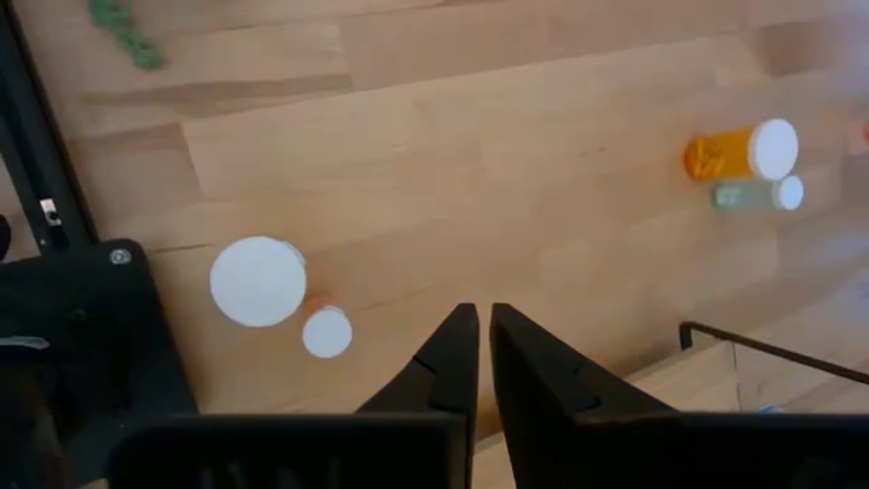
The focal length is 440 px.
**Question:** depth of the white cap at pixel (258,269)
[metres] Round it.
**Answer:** approx. 0.22 metres

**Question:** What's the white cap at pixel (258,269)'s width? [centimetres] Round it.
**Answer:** approx. 4 centimetres

